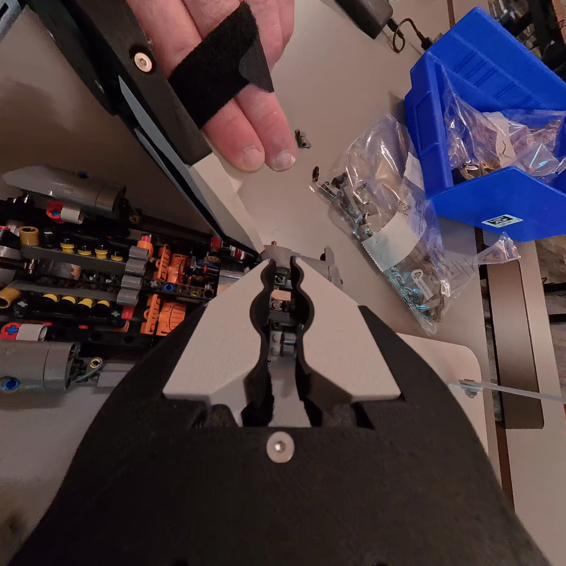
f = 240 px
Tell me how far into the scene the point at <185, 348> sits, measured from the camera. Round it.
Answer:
~0.08 meters
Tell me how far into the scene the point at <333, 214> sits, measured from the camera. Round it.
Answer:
~0.26 meters
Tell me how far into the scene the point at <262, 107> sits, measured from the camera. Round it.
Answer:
~0.12 meters
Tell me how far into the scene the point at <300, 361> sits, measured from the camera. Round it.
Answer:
~0.08 meters
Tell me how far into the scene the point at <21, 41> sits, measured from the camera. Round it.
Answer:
~0.17 meters
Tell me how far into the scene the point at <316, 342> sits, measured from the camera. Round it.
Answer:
~0.08 meters
